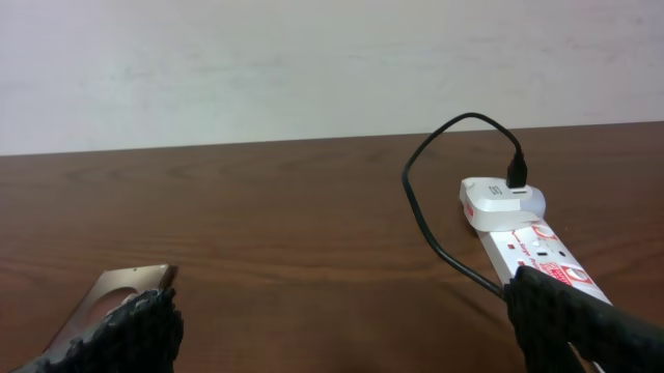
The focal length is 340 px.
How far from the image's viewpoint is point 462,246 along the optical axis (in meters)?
0.346

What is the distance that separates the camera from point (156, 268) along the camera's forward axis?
1.114 feet

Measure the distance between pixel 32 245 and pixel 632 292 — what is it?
634 millimetres

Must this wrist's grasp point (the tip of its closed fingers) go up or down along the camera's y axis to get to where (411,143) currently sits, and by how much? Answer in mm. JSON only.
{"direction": "up", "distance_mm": 105}

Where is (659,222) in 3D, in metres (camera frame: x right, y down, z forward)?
(0.348, 0.039, 0.352)

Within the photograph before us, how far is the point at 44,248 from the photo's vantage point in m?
0.404

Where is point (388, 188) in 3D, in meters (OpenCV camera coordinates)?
(0.080, 0.004, 0.452)

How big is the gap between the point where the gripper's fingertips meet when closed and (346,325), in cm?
20.0

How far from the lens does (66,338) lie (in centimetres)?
28.3

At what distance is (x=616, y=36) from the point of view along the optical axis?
0.508 meters

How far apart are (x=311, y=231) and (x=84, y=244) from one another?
27.7 cm

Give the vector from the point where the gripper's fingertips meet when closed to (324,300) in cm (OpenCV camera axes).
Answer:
(-0.4, 6.9, 20.6)

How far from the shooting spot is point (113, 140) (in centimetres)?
65.6

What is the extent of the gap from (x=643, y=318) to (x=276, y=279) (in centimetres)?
30.5

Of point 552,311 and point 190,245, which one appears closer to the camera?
point 552,311

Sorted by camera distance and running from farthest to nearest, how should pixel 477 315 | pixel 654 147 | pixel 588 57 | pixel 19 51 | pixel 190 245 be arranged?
pixel 19 51 → pixel 588 57 → pixel 654 147 → pixel 190 245 → pixel 477 315

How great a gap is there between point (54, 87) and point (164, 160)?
25.1 cm

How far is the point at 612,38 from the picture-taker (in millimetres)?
510

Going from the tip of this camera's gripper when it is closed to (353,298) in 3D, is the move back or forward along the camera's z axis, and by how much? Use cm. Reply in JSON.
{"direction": "forward", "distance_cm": 20.5}

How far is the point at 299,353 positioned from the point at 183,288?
0.462ft

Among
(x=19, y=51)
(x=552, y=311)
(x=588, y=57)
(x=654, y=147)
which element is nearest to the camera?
(x=552, y=311)

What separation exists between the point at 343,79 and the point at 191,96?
274 mm

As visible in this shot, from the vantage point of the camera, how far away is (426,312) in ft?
0.923

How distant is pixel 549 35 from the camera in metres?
0.512

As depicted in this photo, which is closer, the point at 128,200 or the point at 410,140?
the point at 128,200

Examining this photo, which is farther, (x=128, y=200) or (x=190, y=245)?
(x=128, y=200)

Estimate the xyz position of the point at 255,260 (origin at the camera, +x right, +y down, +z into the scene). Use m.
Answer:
(-0.077, 0.079, 0.354)
